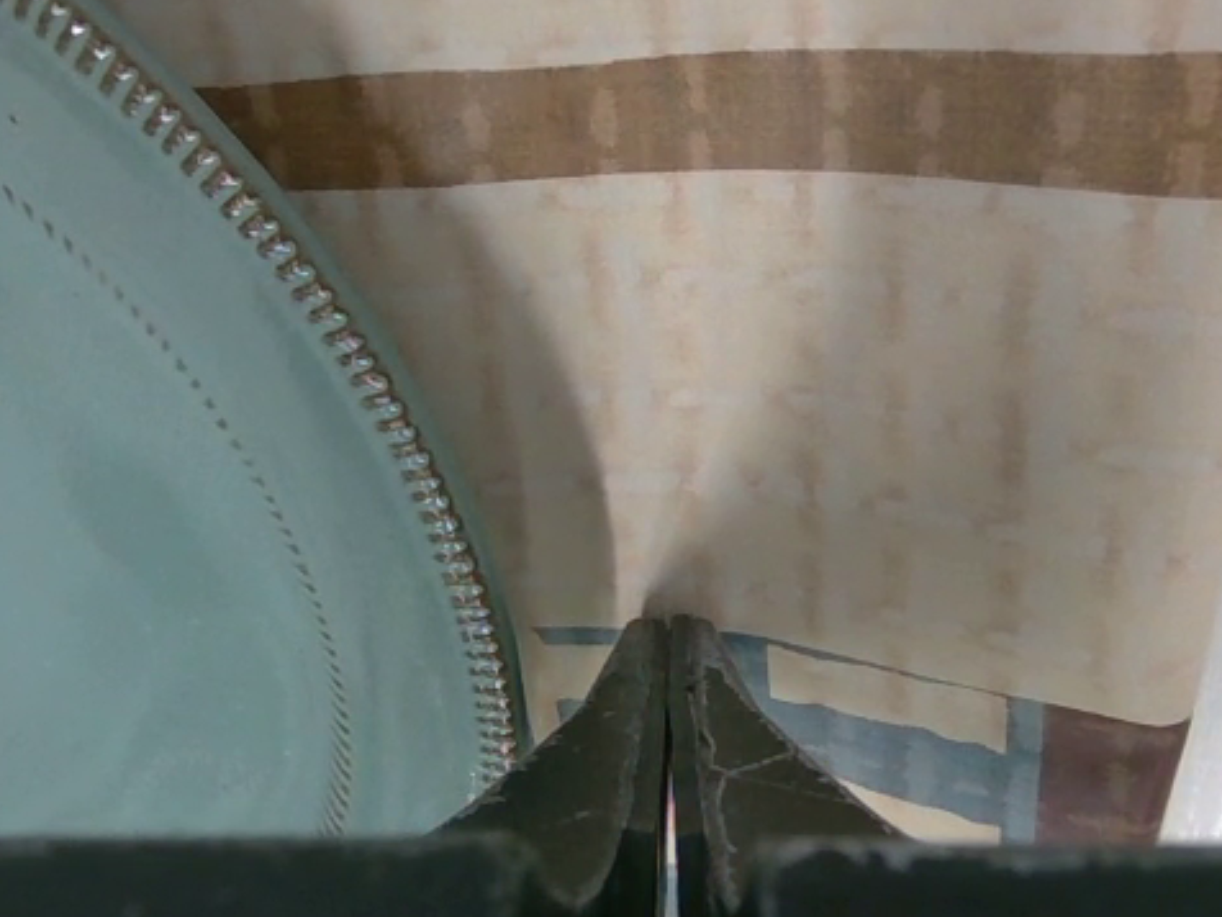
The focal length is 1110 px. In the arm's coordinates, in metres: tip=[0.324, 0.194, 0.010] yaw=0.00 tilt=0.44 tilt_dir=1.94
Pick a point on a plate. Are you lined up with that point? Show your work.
Plate: at (39, 558)
Spot straight below the gripper: (668, 637)
Offset right in the image ≈ -0.090 m
Offset up in the image ≈ 0.006 m
Image right, in the arm's axes = (cos(yaw), sin(yaw)) = (cos(0.00), sin(0.00)) = (1.000, 0.000)
Image up, in the arm's axes = (-sin(yaw), cos(yaw)) = (0.000, 1.000)
Move = offset right · image right + offset up · image up = -0.090 · (1.000, 0.000) + 0.006 · (0.000, 1.000) = (-0.090, 0.006) m
Goal = tip + move = (0.324, 0.194) + (-0.090, 0.006) = (0.234, 0.200) m
Distance to move = √((-0.090)² + 0.006²) = 0.090 m
Lined up (within 0.02 m)? 0.090 ≥ 0.02, so no
